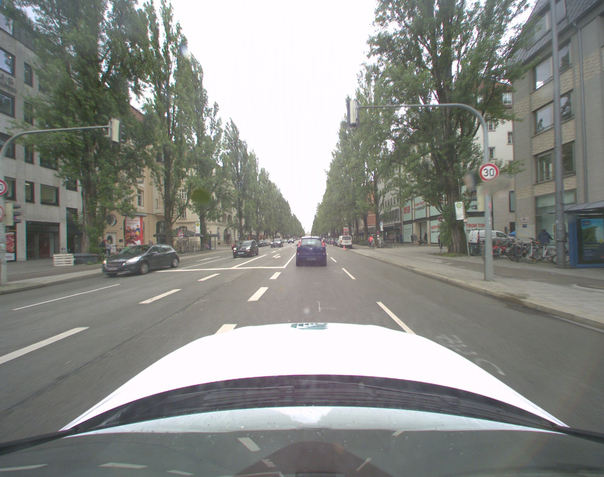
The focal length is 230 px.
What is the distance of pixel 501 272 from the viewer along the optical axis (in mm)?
8787

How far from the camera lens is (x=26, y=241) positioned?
18.8 metres

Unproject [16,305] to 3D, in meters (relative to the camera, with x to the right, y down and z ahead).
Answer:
(-7.50, 1.76, 5.86)

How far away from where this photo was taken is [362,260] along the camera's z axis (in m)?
14.8

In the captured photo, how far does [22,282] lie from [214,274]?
7.47 m

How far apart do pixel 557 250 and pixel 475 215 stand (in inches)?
808

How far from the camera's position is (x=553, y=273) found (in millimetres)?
8333

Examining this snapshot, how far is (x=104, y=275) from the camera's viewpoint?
36.9ft

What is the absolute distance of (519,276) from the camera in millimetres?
7945

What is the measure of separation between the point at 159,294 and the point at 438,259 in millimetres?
14676

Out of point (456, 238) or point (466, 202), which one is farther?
point (466, 202)

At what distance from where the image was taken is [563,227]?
29.9ft

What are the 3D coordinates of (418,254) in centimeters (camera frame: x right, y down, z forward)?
(895, 133, 1797)

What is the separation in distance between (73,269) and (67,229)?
43.1 feet

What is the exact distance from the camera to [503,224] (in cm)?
2700

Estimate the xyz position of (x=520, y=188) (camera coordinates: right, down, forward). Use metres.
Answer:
(17.48, -3.92, 18.43)

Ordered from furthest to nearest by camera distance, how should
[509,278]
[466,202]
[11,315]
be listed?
[466,202], [509,278], [11,315]

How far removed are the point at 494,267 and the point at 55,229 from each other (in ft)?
112

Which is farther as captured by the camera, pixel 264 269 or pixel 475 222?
pixel 475 222

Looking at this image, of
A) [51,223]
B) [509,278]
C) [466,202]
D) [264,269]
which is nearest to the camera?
[509,278]

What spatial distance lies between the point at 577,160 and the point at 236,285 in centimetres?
2186

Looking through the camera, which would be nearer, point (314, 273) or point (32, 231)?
point (314, 273)

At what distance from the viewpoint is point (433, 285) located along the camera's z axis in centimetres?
730
